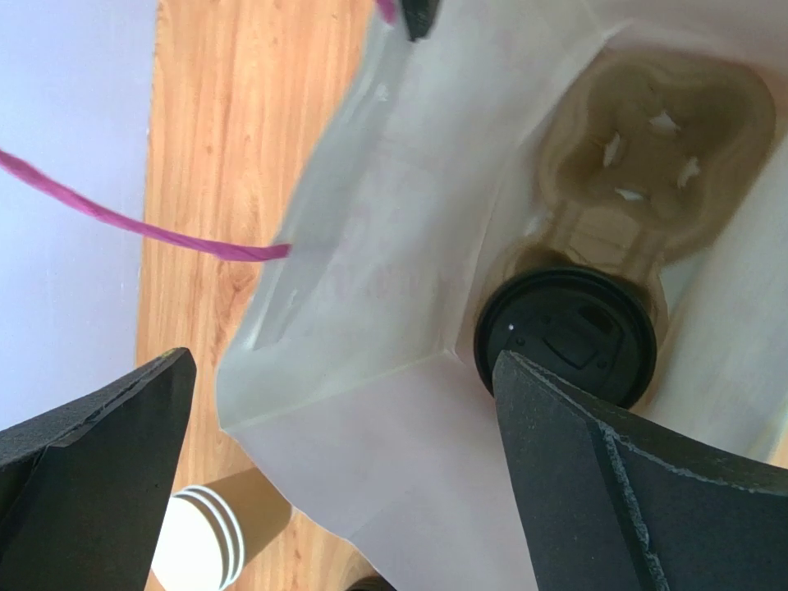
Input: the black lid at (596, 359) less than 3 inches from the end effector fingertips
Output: no
